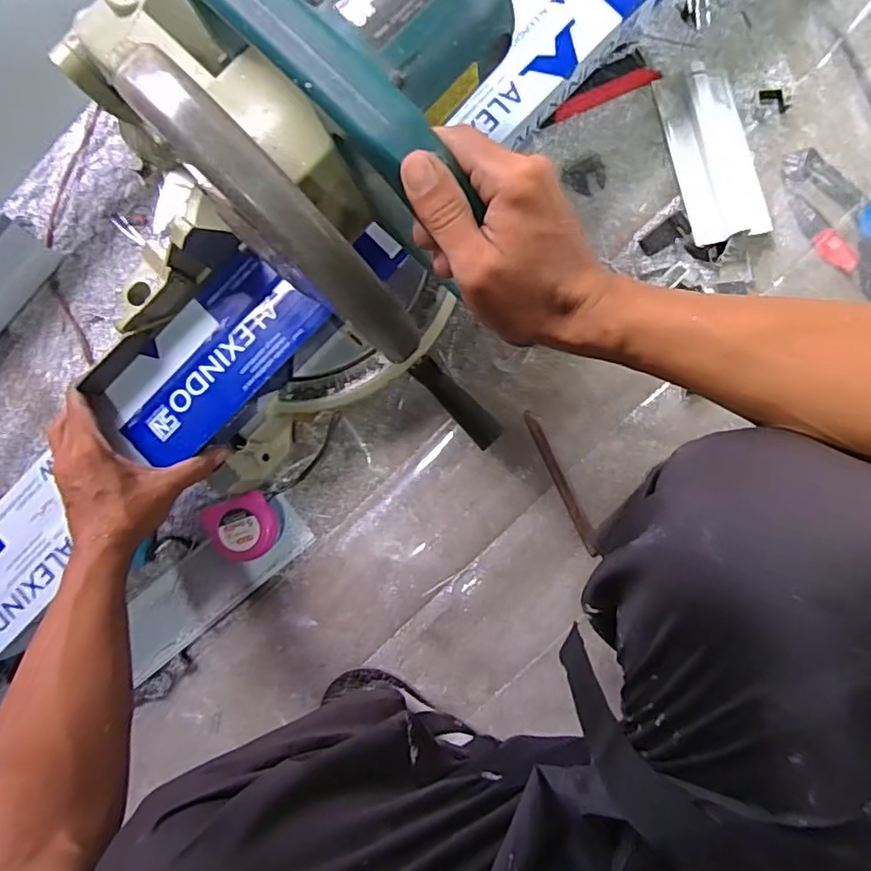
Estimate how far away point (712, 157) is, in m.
0.586
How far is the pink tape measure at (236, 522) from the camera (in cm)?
60.4
